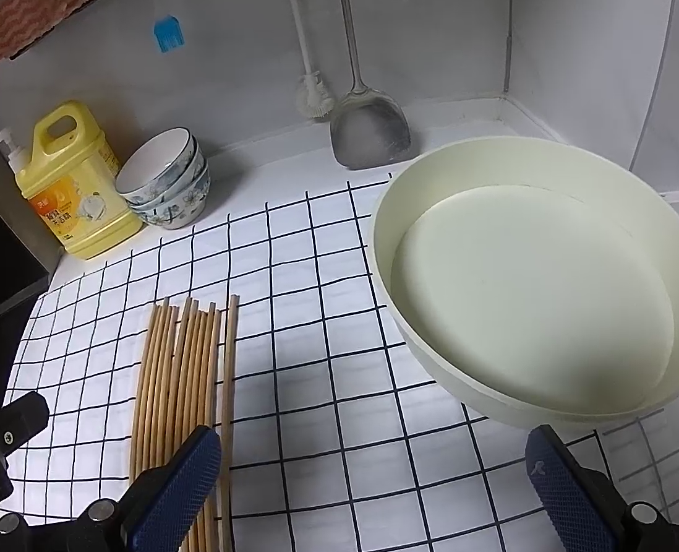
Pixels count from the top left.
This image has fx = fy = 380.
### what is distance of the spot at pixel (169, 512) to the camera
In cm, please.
7.3 centimetres

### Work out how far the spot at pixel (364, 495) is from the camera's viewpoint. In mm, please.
227 millimetres

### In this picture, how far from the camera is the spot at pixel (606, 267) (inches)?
11.1 inches

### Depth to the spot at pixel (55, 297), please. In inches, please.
17.1 inches

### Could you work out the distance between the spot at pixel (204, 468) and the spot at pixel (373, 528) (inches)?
6.7 inches

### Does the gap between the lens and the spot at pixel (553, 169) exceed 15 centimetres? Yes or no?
yes

